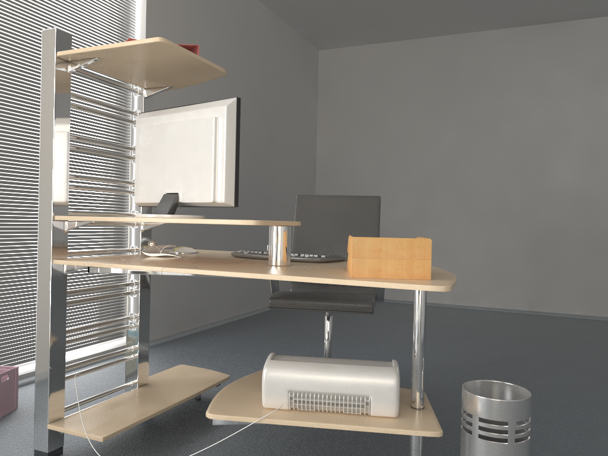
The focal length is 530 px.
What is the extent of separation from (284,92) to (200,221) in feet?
13.7

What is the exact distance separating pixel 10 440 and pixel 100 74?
2185mm

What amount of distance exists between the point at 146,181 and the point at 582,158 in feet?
15.6

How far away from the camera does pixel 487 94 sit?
18.5ft

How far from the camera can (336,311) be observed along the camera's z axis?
238 centimetres

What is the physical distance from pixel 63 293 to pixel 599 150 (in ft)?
16.8

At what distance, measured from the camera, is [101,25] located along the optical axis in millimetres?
3303

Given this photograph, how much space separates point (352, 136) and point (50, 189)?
4.68 meters

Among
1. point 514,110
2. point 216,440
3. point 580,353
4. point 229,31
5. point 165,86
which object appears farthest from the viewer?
point 514,110

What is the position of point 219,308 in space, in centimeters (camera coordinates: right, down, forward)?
(-72, 69, 451)

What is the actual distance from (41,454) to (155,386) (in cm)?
54

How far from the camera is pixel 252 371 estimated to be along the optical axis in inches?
123

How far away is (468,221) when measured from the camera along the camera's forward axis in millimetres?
5710

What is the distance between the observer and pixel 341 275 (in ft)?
5.12

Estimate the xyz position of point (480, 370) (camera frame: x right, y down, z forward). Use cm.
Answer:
(109, 88, 326)

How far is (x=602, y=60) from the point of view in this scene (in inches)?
205

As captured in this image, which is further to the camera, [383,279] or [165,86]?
[165,86]

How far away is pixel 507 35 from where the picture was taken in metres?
5.55

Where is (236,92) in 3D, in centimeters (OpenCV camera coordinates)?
(-60, -120, 467)

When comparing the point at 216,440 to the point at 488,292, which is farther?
the point at 488,292

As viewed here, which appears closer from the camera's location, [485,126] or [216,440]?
[216,440]

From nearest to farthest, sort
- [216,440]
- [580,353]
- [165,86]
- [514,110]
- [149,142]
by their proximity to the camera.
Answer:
[149,142], [216,440], [165,86], [580,353], [514,110]

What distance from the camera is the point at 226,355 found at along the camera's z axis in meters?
3.46
